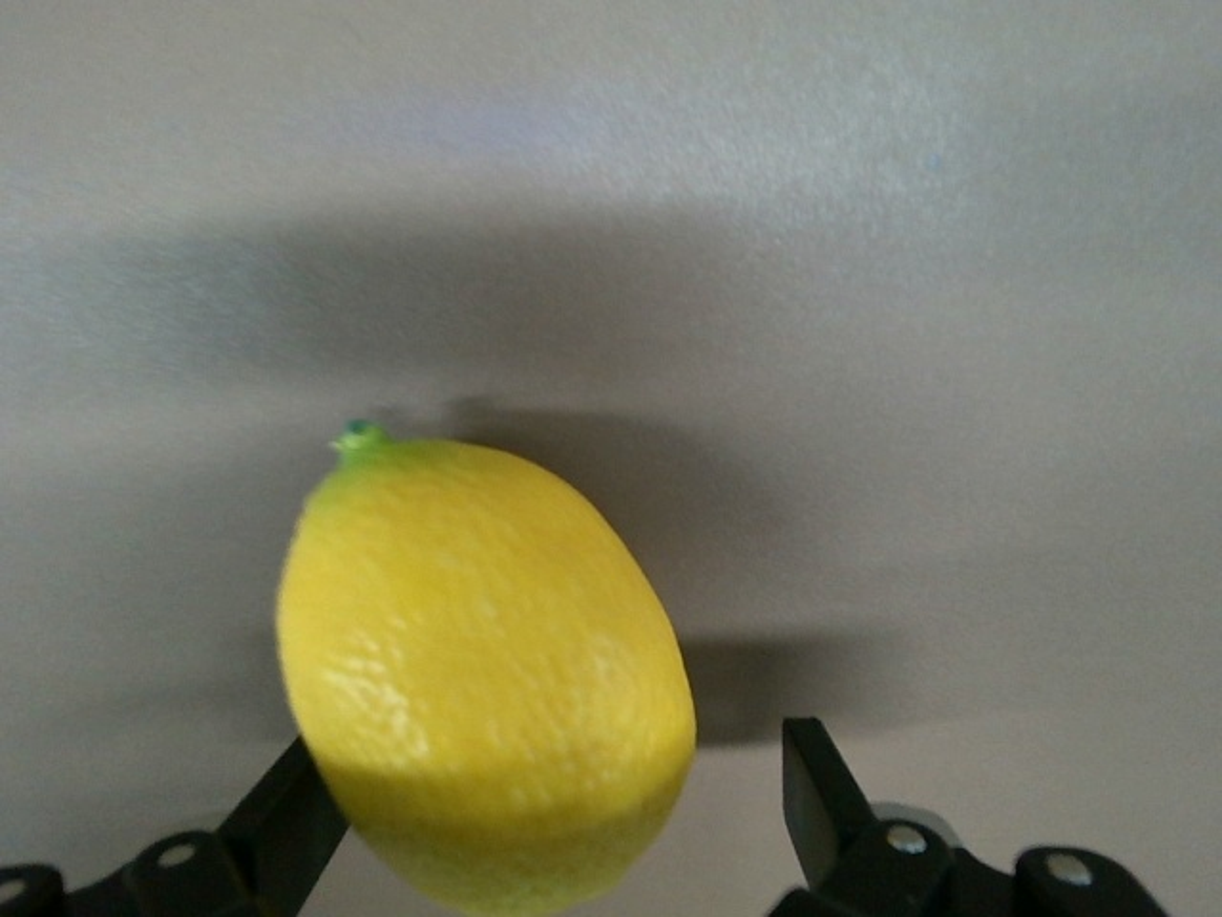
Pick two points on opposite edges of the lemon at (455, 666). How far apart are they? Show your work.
Real size: about 7.3 cm
Edge pixels: (283, 580), (684, 780)
Size in the image = sqrt((684 - 283)^2 + (780 - 580)^2) = 448 px
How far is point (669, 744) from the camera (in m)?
0.118
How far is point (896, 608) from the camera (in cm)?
15.2
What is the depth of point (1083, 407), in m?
0.140
